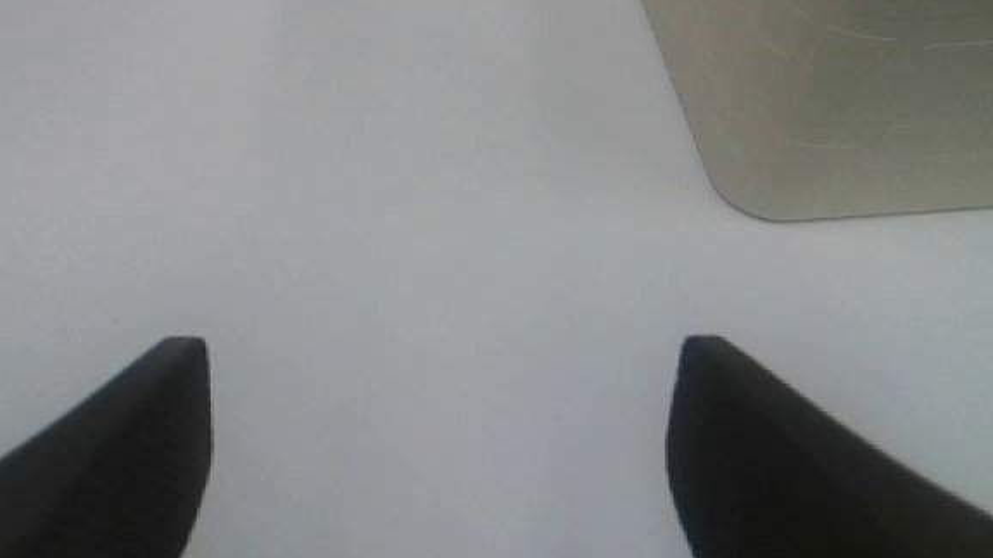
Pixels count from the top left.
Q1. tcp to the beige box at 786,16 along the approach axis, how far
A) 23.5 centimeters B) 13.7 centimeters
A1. A

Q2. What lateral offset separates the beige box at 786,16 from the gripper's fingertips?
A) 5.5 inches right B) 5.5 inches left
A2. A

